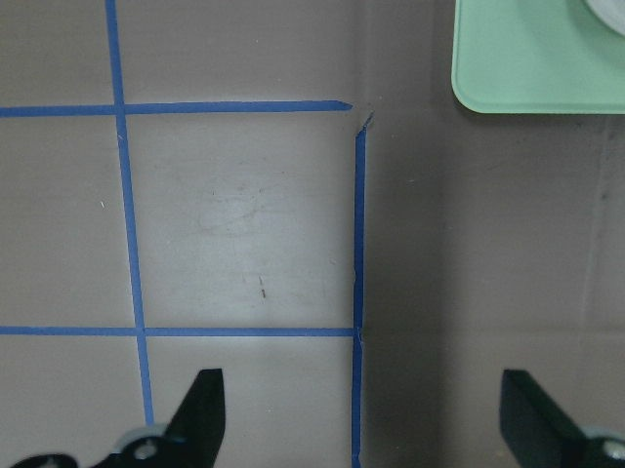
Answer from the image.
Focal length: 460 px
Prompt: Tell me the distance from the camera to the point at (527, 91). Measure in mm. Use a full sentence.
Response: The depth at the point at (527, 91) is 437 millimetres.

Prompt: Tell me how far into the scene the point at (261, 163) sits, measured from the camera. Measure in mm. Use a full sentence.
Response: The depth at the point at (261, 163) is 460 millimetres.

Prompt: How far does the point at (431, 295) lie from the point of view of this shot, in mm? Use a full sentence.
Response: The distance from the camera to the point at (431, 295) is 485 millimetres.

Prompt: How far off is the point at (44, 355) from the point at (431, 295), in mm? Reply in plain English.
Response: Straight-line distance, the point at (431, 295) to the point at (44, 355): 437 millimetres.

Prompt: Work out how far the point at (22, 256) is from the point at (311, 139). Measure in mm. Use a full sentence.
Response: The point at (22, 256) and the point at (311, 139) are 335 millimetres apart.

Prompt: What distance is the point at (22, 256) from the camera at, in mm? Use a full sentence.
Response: The distance between the camera and the point at (22, 256) comes out to 491 millimetres.

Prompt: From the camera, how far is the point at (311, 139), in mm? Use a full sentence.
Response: The estimated depth of the point at (311, 139) from the camera is 454 millimetres.

